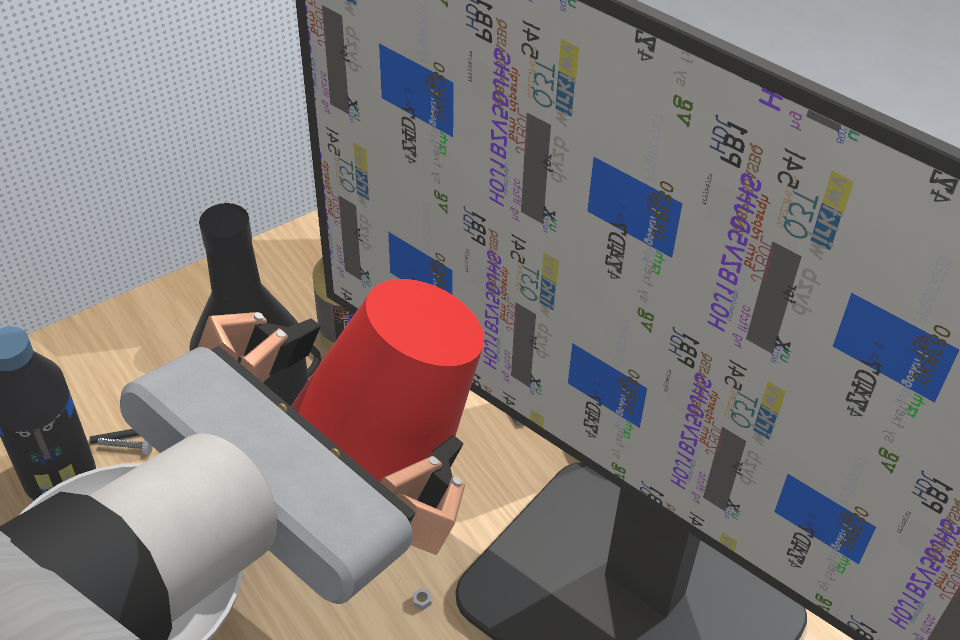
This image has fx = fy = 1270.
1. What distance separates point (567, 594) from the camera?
approximately 36.8 inches
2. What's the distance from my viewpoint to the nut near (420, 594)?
approximately 37.0 inches
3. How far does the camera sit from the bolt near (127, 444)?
approximately 40.0 inches
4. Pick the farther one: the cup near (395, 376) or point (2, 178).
point (2, 178)
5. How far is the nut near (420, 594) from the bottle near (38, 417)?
approximately 12.0 inches
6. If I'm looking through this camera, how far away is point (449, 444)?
approximately 24.5 inches
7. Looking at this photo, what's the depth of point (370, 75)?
approximately 29.4 inches
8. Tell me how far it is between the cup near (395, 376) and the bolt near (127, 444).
approximately 18.7 inches
